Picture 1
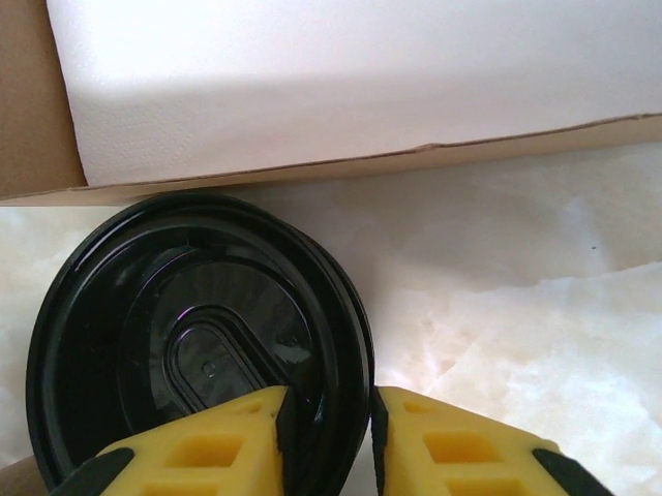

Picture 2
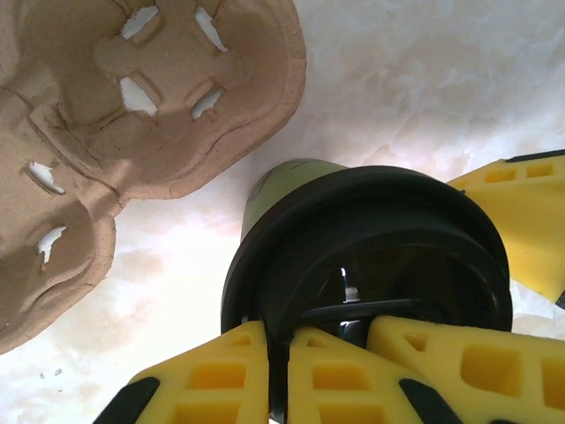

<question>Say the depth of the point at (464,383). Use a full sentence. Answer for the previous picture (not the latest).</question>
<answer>The camera is separated from the point at (464,383) by 13.6 cm.</answer>
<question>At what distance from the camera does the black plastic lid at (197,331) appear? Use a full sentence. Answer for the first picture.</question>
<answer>Measured from the camera, the black plastic lid at (197,331) is 11.5 cm away.</answer>
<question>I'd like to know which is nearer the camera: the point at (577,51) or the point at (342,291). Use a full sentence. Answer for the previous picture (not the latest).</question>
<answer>Comparing the point at (577,51) and the point at (342,291), the smaller distance from the camera belongs to the point at (342,291).</answer>
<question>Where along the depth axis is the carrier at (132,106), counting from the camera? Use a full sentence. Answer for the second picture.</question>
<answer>Looking through the camera, the carrier at (132,106) is about 17.6 cm away.</answer>
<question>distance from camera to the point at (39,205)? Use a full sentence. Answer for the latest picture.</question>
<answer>The estimated depth of the point at (39,205) from the camera is 18.0 cm.</answer>
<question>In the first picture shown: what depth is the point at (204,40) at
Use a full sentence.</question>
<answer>The distance between the lens and the point at (204,40) is 13.3 cm.</answer>
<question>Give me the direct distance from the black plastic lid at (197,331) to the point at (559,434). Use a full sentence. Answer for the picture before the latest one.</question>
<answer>The point at (559,434) lies at a distance from the black plastic lid at (197,331) of about 12.2 cm.</answer>
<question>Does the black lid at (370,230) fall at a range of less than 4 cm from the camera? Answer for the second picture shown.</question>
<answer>No.</answer>
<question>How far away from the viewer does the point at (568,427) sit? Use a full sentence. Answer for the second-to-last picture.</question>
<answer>The depth of the point at (568,427) is 13.4 cm.</answer>
